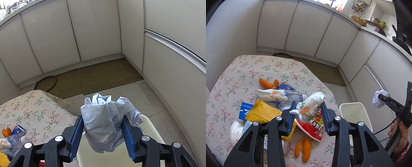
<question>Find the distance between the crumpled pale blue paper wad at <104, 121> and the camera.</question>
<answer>4 in</answer>
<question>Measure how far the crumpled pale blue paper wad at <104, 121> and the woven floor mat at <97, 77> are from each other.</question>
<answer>32 in</answer>
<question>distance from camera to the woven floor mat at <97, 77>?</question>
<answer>35 in</answer>
